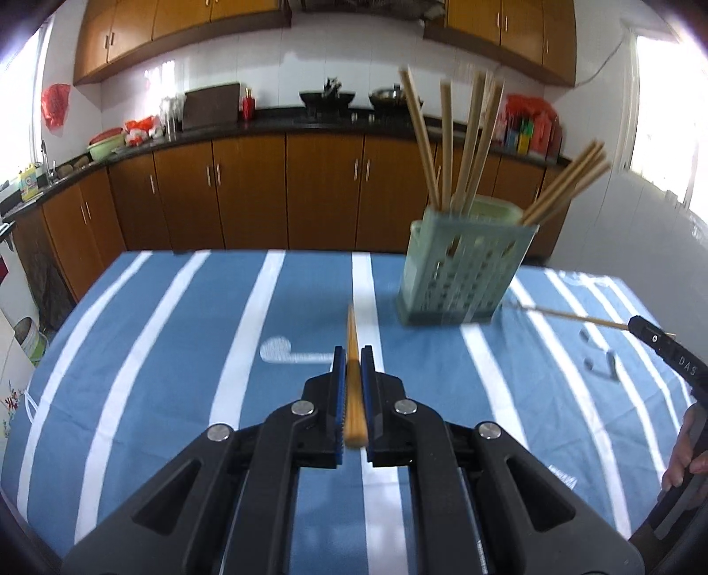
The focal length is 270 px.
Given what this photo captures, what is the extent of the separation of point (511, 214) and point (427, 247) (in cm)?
13.4

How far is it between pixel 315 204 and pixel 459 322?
3.957ft

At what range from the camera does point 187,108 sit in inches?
50.97

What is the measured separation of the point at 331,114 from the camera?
1300 millimetres

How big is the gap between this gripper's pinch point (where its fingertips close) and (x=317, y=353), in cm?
15.2

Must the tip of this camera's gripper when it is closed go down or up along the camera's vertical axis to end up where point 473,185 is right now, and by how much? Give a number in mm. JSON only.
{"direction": "up", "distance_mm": 117}

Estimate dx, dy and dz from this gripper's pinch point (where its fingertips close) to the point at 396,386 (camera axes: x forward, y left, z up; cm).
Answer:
(-3.7, -1.6, -0.1)

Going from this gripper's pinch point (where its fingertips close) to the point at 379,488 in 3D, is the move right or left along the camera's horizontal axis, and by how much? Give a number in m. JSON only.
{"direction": "right", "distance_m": 0.020}

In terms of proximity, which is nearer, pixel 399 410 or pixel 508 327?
pixel 399 410

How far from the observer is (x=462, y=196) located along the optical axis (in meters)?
0.20

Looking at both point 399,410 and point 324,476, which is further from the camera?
point 324,476

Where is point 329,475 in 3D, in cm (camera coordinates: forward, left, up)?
(17.5, 1.8, -14.6)

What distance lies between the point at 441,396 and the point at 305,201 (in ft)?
4.25

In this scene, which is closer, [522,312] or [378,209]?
[522,312]

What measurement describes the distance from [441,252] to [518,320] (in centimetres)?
19.3

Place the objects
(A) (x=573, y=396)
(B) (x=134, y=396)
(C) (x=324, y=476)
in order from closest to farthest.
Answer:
(C) (x=324, y=476) → (B) (x=134, y=396) → (A) (x=573, y=396)

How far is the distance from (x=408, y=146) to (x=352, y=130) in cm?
29.0

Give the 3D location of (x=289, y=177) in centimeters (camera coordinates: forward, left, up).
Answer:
(126.8, 31.9, 56.1)

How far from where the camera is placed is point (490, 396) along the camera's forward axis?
239 mm

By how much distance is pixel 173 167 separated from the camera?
3.656 feet

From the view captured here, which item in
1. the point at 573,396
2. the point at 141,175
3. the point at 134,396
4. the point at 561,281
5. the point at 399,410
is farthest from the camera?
the point at 141,175

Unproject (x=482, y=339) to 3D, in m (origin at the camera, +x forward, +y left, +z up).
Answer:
(0.305, -0.160, -0.063)

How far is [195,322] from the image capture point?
0.29 metres

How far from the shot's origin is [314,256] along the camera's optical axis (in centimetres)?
41.6

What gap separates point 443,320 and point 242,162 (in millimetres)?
1278

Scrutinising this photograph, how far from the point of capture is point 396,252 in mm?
1616

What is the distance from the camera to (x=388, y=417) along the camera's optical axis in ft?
0.25
